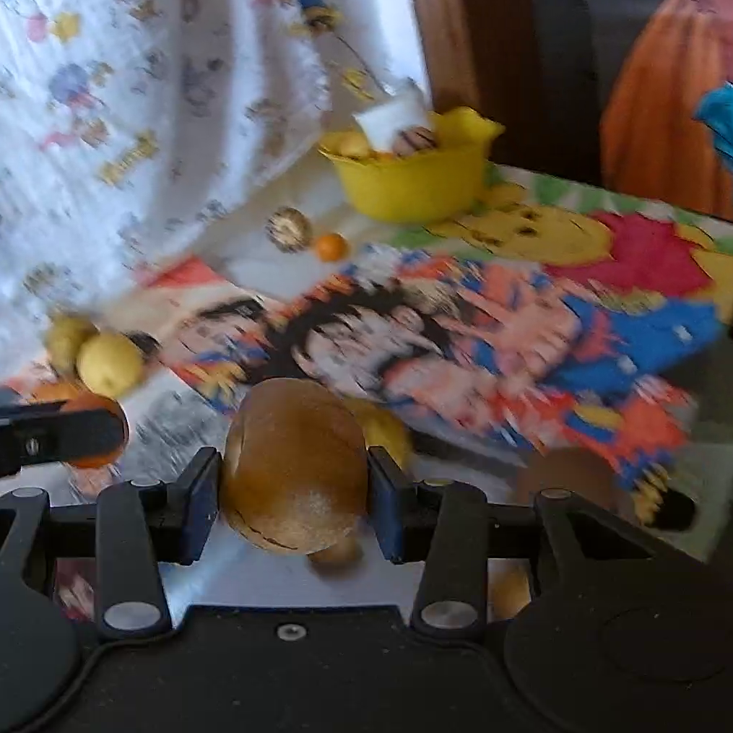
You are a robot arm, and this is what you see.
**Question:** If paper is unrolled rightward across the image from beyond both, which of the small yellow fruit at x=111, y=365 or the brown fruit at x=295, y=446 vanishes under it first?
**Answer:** the small yellow fruit

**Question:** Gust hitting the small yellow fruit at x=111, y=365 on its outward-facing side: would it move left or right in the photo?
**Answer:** right

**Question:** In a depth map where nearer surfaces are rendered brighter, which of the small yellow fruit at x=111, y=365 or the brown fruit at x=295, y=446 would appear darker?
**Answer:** the small yellow fruit

